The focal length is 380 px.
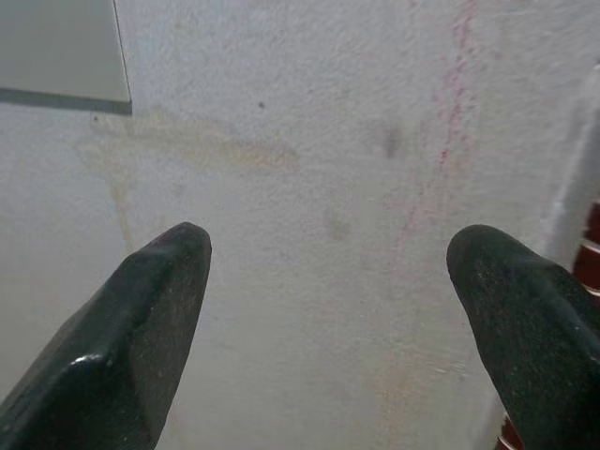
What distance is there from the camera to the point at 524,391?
2.82 inches

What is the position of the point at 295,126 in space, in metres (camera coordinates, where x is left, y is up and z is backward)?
(0.003, 0.056, -0.226)

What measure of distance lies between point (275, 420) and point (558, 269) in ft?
1.185

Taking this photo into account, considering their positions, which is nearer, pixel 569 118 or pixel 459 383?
pixel 569 118

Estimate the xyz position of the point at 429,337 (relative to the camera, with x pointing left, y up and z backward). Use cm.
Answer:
(-9.0, -8.1, -26.3)

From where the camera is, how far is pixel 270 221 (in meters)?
0.266

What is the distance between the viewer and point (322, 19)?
7.64 inches

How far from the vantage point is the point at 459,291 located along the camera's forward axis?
9.9cm

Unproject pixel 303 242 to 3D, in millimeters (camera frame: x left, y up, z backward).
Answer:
(-2, -15, -264)

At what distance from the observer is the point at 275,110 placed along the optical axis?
0.226 m

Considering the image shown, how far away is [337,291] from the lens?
0.273 meters

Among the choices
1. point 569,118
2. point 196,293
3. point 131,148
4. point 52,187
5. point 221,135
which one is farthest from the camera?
point 52,187

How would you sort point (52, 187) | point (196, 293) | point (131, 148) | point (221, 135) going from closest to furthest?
point (196, 293) < point (221, 135) < point (131, 148) < point (52, 187)

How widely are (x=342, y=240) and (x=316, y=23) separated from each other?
129mm

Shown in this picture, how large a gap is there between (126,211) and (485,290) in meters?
0.298

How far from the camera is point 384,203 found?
0.753 ft

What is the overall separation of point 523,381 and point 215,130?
0.221m

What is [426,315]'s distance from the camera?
25.5 centimetres

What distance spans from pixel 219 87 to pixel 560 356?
0.220 metres

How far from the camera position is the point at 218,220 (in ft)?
0.928

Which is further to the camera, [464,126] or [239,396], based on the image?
[239,396]

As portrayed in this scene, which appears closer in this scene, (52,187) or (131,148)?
(131,148)

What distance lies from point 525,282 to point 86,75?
0.295 meters
